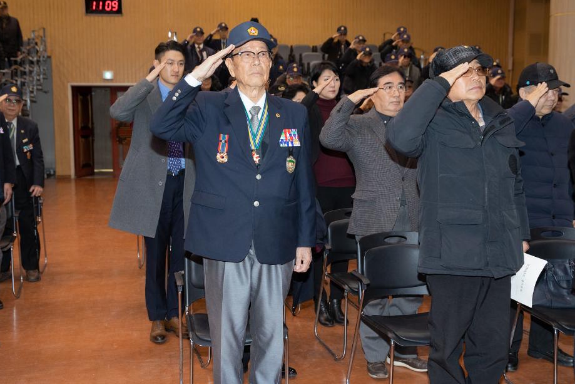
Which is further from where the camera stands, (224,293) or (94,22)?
(94,22)

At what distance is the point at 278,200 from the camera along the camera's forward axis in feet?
8.87

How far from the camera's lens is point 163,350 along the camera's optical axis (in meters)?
4.11

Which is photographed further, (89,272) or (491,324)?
(89,272)

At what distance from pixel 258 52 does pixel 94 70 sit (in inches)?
518

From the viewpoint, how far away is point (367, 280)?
325 centimetres

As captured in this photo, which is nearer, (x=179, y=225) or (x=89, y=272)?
(x=179, y=225)

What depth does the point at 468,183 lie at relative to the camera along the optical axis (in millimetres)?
2633

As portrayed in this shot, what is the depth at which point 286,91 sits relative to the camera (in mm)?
5135

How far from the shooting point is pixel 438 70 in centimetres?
267

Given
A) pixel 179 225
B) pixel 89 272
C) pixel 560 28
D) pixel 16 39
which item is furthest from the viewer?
pixel 16 39

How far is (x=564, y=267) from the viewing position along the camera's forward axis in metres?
3.40

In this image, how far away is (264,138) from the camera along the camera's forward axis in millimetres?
2736

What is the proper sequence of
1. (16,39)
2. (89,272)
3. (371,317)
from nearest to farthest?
(371,317), (89,272), (16,39)

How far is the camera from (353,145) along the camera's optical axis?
3816mm

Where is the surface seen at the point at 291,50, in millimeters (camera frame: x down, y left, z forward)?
(-3259, -100, 14556)

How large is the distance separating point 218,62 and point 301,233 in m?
0.84

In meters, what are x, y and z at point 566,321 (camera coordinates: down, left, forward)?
(0.66, -1.42, 3.23)

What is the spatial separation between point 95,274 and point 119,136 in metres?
9.64

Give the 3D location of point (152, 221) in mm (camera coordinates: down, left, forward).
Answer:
(183, 836, 3915)

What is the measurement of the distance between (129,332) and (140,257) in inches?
81.9

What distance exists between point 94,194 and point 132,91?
8.55 meters

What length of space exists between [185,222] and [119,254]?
3.24 meters
